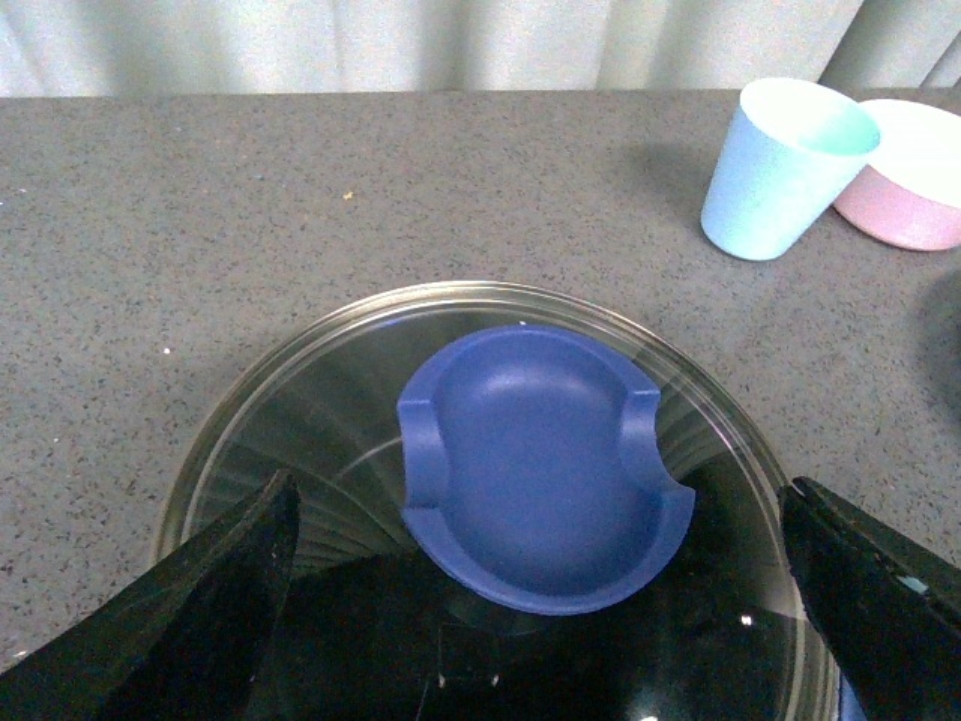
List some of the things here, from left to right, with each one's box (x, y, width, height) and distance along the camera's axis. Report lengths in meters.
blue plastic object: [398, 324, 297, 292]; 0.120 m
light blue cup: [701, 78, 179, 183]; 0.295 m
pink bowl: [835, 99, 126, 152]; 0.354 m

